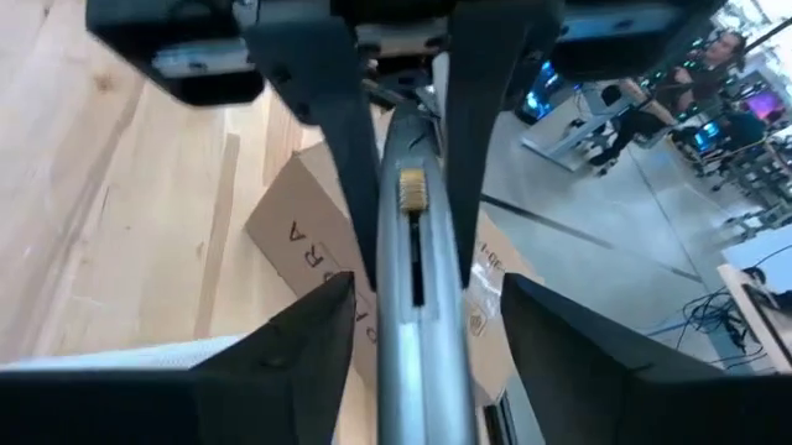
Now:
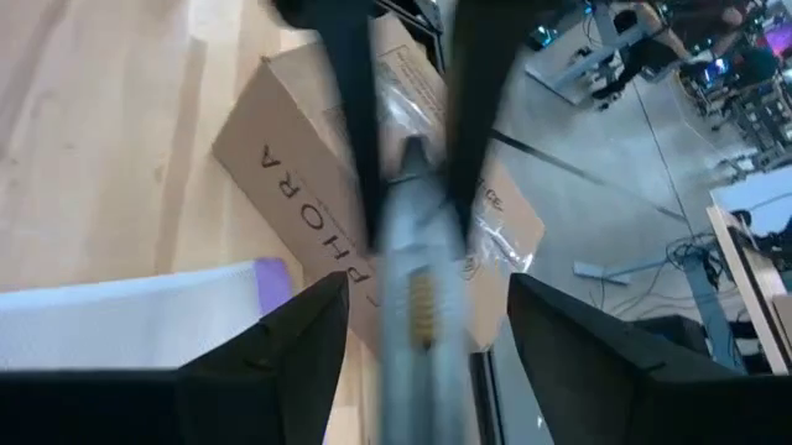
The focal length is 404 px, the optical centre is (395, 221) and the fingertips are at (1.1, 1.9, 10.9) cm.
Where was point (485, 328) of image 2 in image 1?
[494, 378]
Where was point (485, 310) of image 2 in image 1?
[493, 362]
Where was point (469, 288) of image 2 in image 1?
[477, 343]
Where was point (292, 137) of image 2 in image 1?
[318, 214]
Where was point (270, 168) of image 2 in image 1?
[297, 241]
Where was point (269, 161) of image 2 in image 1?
[296, 235]
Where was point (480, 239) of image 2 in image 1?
[485, 296]
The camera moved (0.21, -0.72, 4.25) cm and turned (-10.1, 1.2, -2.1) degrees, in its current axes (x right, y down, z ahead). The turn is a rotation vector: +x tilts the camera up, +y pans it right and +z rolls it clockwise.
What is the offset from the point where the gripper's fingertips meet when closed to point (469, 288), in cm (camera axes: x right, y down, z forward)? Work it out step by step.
Same point in image 1: (477, 343)
Lens distortion: small
Without the rotation = (477, 343) rotated by (10.1, -1.2, 2.1) degrees = (462, 271)
Parallax in y = 271 − 288 = -17 px
Pixels from centre = 271 − 221 = 50 px
Depth = (focal length × move down − pixels from centre × move ahead) ÷ parallax = (404 × (-0.72) − 50 × 4.25) ÷ (-17) = (-290.88 − 212.5) ÷ (-17) = -503.38 ÷ (-17) = 29.6 cm
Right of the camera = (x − centre x) × depth ÷ focal length = (469 − 395) × 29.6 ÷ 404 = 5.4 cm
Down from the camera = (y − centre y) × depth ÷ focal length = (288 − 221) × 29.6 ÷ 404 = 4.9 cm
Offset = (right, down, depth) − fingertips = (5.4, 4.9, 29.6) − (1.1, 1.9, 10.9) = (4.3, 3.0, 18.7) cm
Between the fingers? no
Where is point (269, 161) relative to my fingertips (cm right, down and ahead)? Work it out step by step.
Same point in image 1: (296, 235)
Lens distortion: small
Without the rotation = (296, 235) rotated by (10.1, -1.2, 2.1) degrees = (287, 159)
Parallax in x = 287 − 269 = 18 px
Pixels from centre = 287 − 395 = -108 px
Depth = (focal length × move right − pixels from centre × move ahead) ÷ parallax = (404 × 0.21 − (-108) × 4.25) ÷ 18 = (84.84 − (-459)) ÷ 18 = 543.84 ÷ 18 = 30.2 cm
Right of the camera = (x − centre x) × depth ÷ focal length = (269 − 395) × 30.2 ÷ 404 = -9.4 cm
Down from the camera = (y − centre y) × depth ÷ focal length = (161 − 221) × 30.2 ÷ 404 = -4.5 cm
Offset = (right, down, depth) − fingertips = (-9.4, -4.5, 30.2) − (1.1, 1.9, 10.9) = (-10.5, -6.4, 19.3) cm
Between the fingers? no
